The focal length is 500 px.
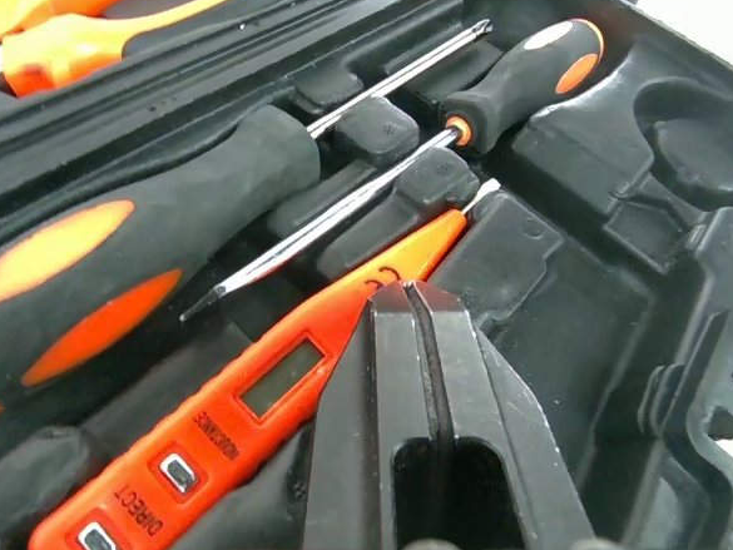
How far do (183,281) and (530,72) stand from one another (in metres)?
0.122

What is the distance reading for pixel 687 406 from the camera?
98 mm

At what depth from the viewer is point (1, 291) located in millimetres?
84

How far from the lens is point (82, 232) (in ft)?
0.304

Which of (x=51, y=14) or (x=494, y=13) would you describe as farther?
(x=494, y=13)

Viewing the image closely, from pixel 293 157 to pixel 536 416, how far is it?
81 mm

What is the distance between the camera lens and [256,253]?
0.380 feet

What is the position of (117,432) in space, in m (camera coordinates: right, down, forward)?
(-0.045, 0.029, 0.090)

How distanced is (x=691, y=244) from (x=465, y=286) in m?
0.071

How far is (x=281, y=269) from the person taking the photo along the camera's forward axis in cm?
11.4

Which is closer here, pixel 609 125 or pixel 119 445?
pixel 119 445

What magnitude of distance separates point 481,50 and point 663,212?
8.2 centimetres

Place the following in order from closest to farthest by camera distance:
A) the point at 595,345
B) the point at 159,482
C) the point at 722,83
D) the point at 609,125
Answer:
1. the point at 159,482
2. the point at 595,345
3. the point at 609,125
4. the point at 722,83

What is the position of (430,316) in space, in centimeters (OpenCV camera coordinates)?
(1.0, 0.7, 8.2)

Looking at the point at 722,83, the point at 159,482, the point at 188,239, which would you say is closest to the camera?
the point at 159,482

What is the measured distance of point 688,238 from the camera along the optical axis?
137 mm

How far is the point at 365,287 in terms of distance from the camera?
0.106m

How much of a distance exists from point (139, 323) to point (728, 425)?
12.1 centimetres

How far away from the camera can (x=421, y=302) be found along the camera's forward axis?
9.0 cm

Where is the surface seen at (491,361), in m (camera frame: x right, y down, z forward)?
(0.018, 0.012, 0.071)

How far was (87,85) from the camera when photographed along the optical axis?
0.364 feet

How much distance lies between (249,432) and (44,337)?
0.128 ft

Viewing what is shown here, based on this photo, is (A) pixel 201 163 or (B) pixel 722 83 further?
(B) pixel 722 83
